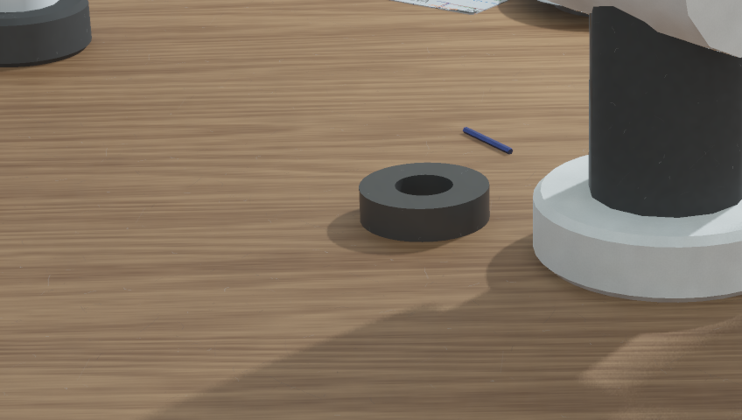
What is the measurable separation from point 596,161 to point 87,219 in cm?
29.3

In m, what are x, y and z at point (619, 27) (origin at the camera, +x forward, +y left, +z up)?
(0.966, -0.120, 0.089)

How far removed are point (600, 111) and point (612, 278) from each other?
8.4 cm

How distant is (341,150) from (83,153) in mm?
158

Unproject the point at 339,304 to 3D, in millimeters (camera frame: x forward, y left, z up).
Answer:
(991, 16, -47)

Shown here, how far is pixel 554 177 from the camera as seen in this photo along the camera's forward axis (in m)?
1.05

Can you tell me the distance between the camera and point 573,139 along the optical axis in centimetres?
120.5

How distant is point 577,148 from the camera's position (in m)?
1.19

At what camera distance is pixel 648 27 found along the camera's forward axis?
95.6 centimetres

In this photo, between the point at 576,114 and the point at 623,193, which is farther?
the point at 576,114

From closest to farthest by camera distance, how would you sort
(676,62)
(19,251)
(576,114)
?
(676,62)
(19,251)
(576,114)

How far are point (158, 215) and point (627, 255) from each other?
282mm

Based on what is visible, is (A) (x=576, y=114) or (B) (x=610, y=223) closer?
(B) (x=610, y=223)

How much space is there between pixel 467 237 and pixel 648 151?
12.9 cm

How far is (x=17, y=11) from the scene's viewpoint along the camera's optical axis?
138.6 cm

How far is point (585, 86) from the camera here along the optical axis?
1300 mm

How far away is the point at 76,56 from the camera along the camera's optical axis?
1.40 meters

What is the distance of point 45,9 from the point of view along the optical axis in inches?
54.72

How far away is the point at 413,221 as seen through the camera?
1.06 meters

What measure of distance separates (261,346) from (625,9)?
0.24m

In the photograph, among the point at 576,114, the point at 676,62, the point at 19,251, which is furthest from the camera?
the point at 576,114

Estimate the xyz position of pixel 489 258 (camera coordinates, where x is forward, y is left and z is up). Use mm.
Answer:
(1038, -62, -25)

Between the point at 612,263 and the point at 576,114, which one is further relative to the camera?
the point at 576,114
